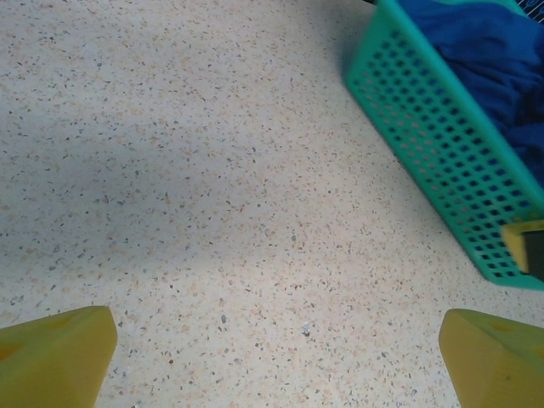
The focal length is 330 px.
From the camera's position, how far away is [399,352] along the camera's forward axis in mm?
271

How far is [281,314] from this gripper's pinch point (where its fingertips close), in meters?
0.16

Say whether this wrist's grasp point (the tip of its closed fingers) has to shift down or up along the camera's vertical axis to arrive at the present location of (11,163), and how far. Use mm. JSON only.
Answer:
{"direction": "up", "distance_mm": 59}

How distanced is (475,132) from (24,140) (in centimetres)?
33.8

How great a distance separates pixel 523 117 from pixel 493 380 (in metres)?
0.35

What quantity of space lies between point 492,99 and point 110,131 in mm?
359

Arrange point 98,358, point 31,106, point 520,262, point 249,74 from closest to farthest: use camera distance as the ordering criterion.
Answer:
point 98,358, point 31,106, point 520,262, point 249,74

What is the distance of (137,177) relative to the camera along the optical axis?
236 millimetres

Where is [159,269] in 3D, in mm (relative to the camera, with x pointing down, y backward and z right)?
(43, -219, -75)

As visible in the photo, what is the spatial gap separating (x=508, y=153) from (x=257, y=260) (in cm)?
21.7

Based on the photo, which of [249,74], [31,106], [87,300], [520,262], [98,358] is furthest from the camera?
[249,74]

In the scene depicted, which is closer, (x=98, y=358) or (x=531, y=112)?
(x=98, y=358)

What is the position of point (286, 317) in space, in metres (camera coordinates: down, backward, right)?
(0.084, -0.242, 0.011)

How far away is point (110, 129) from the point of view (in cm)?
24.0

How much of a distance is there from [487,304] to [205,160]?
1.035 feet

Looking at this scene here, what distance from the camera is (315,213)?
0.948ft

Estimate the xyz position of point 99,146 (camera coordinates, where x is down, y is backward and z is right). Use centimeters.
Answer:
(-4.0, -23.3, -12.2)

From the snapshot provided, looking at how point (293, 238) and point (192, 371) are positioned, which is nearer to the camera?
point (192, 371)

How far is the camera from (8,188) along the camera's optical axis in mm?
200

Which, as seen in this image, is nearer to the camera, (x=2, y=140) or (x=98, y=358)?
(x=98, y=358)

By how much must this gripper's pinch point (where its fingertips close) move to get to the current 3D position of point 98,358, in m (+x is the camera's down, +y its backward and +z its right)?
(0.007, 0.006, -0.047)

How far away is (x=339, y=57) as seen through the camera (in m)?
0.39

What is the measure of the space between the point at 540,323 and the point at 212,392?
36.6 centimetres

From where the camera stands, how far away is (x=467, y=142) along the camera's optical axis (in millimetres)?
283

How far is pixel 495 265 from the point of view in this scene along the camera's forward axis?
0.33 meters

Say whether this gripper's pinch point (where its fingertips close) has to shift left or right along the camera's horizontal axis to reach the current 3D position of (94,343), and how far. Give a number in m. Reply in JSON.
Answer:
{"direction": "left", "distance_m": 0.047}

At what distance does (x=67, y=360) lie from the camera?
75 millimetres
